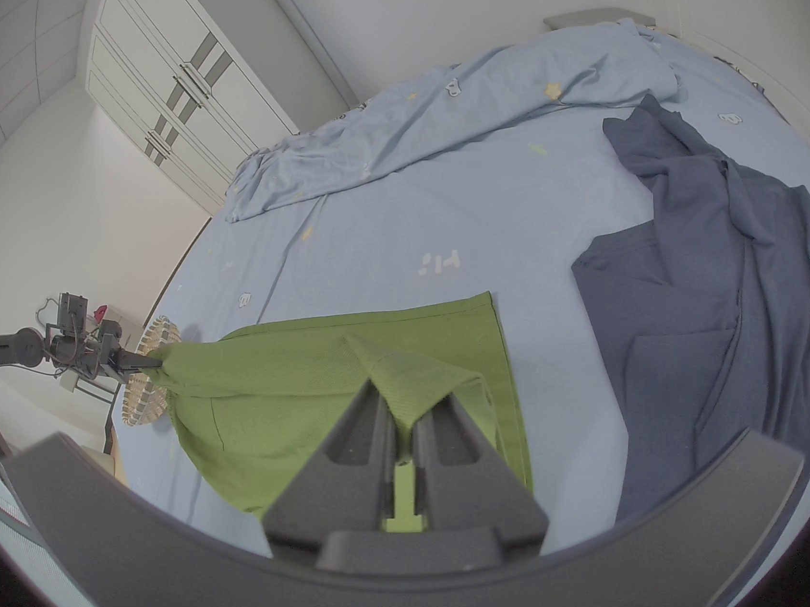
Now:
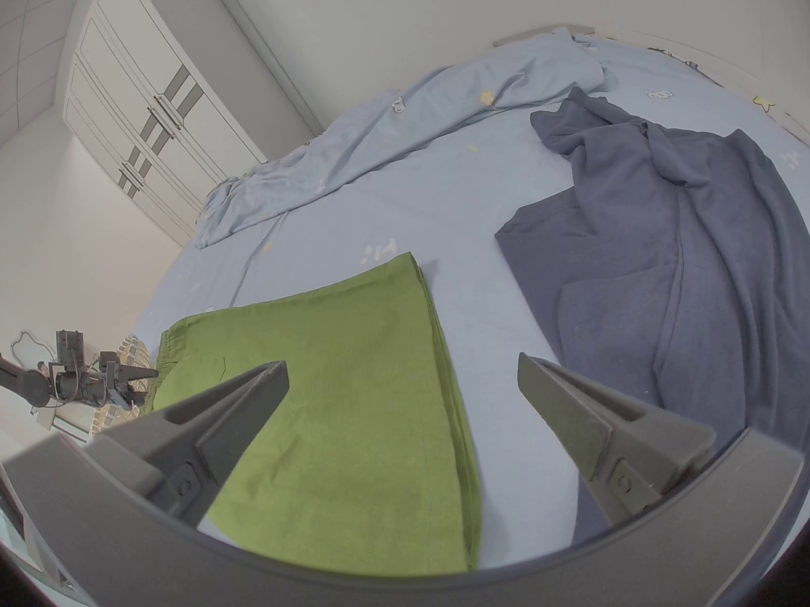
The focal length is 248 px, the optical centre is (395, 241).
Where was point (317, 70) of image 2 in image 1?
[352, 38]
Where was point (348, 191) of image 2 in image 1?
[397, 181]
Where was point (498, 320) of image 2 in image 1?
[568, 363]
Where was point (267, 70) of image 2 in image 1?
[299, 37]
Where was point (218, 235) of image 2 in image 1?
[250, 211]
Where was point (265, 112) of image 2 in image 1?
[297, 80]
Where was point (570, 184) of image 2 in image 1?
[649, 217]
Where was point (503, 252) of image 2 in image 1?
[579, 289]
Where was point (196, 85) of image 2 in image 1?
[224, 52]
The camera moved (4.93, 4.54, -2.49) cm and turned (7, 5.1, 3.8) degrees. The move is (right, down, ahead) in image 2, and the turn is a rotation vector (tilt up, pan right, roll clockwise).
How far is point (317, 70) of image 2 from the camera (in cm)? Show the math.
Match in image 1: (352, 38)
Lens distortion: too large to triangulate
Depth by eye ≈ 124.6 cm
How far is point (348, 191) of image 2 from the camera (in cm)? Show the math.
Match in image 1: (397, 181)
Lens distortion: small
With the camera's turn undone = (397, 181) rotated by (-7, -5.1, -3.8) degrees = (372, 213)
Parallax in x = 372 - 348 = 24 px
Pixels from centre = 372 - 395 = -23 px
Depth = (focal length × move right - pixels from centre × move ahead) / parallax = (248 × 4.93 - (-23) × (-2.49)) / 24 = (1222.64 - 57.27) / 24 = 1165.37 / 24 = 48.6 cm
